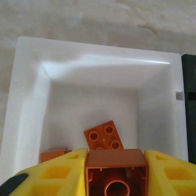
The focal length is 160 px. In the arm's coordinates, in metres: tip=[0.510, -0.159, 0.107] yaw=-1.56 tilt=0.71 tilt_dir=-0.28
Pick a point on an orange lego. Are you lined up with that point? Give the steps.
Orange lego: at (115, 163)
Spot straight below the gripper: (117, 157)
Error right in the picture: about -0.005 m
Error up in the picture: about -0.001 m
Picture right, in the arm's axes = (cos(yaw), sin(yaw)) = (cos(-1.56), sin(-1.56)) = (0.011, -1.000)
Picture up, in the arm's axes = (-sin(yaw), cos(yaw)) = (1.000, 0.011)
Move = error right * picture right + error up * picture up = -0.005 * (0.011, -1.000) + (-0.001) * (1.000, 0.011) = (-0.001, 0.005) m
New position = tip + move = (0.510, -0.159) + (-0.001, 0.005) = (0.509, -0.154) m
Length of the move = sqrt((-0.001)^2 + 0.005^2) = 0.005 m
Lined up (within 0.02 m)? 0.005 < 0.02, so yes
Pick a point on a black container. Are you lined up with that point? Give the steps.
Black container: at (190, 102)
Spot straight below the gripper: (117, 157)
Error right in the picture: about 0.058 m
Error up in the picture: about 0.037 m
Picture right, in the arm's axes = (cos(yaw), sin(yaw)) = (cos(-1.56), sin(-1.56)) = (0.011, -1.000)
Picture up, in the arm's axes = (-sin(yaw), cos(yaw)) = (1.000, 0.011)
Move = error right * picture right + error up * picture up = 0.058 * (0.011, -1.000) + 0.037 * (1.000, 0.011) = (0.038, -0.058) m
New position = tip + move = (0.510, -0.159) + (0.038, -0.058) = (0.548, -0.217) m
Length of the move = sqrt(0.038^2 + (-0.058)^2) = 0.069 m
Lined up (within 0.02 m)? 0.069 >= 0.02, so no
